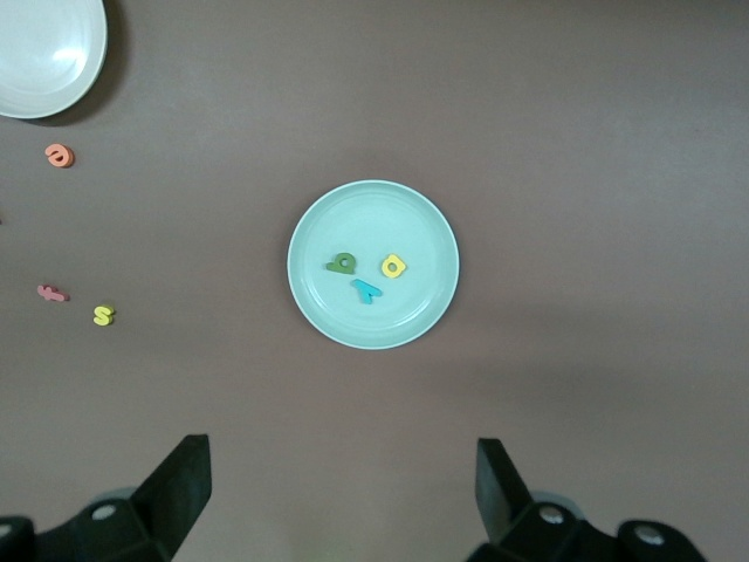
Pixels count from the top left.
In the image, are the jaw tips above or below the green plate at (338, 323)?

Below

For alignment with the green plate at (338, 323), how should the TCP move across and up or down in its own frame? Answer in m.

Left: 0.033 m and down: 0.036 m

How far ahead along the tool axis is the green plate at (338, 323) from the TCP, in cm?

39.1 cm

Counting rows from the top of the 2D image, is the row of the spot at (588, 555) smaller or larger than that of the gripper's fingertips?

Larger

